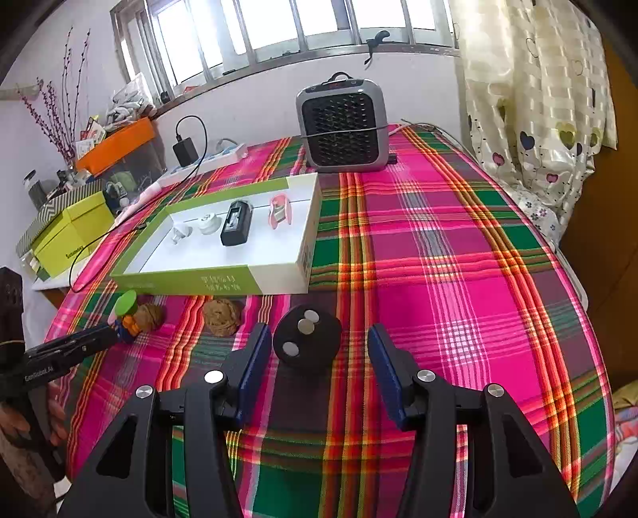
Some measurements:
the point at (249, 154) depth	51 cm
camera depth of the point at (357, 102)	25 cm
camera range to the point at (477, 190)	25 cm
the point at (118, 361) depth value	17 cm
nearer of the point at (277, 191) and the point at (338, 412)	the point at (338, 412)
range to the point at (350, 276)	19 cm
